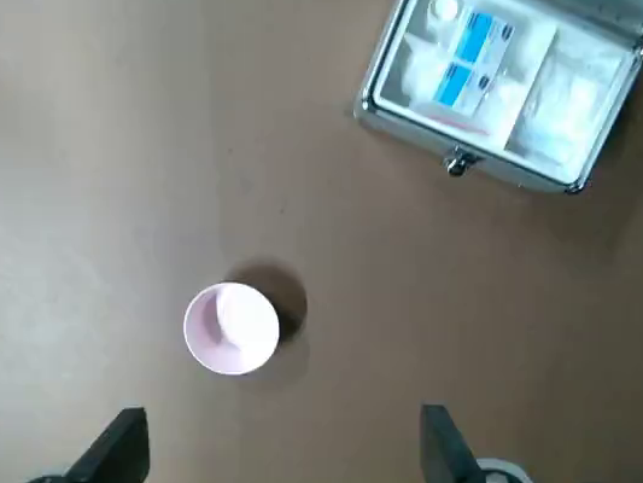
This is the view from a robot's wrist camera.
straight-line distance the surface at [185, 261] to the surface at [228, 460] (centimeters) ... 30
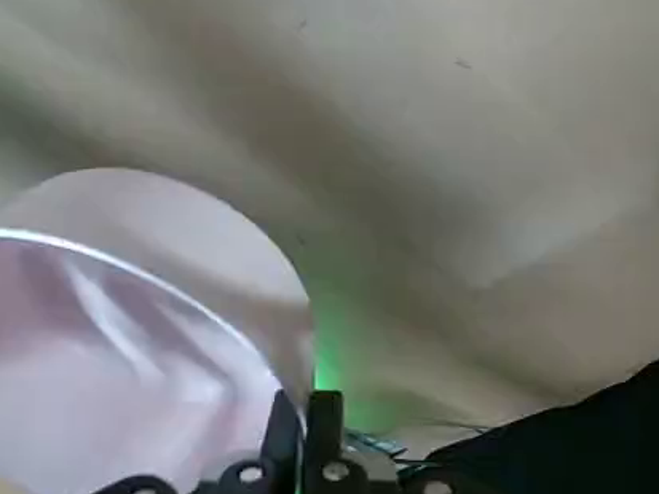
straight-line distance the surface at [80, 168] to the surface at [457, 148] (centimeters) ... 27
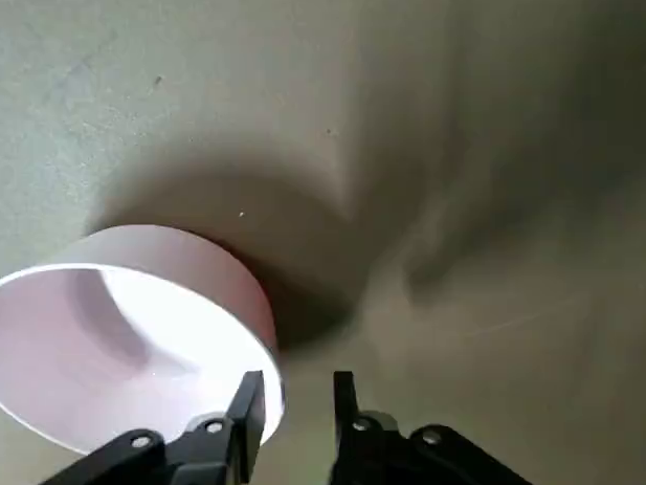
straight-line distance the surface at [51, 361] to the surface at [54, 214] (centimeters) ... 7
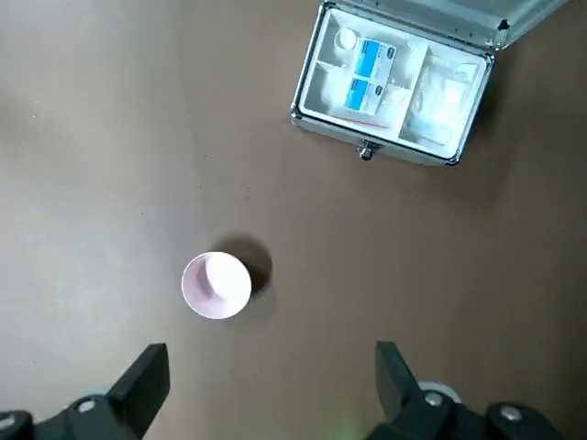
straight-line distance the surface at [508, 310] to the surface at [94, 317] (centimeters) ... 78
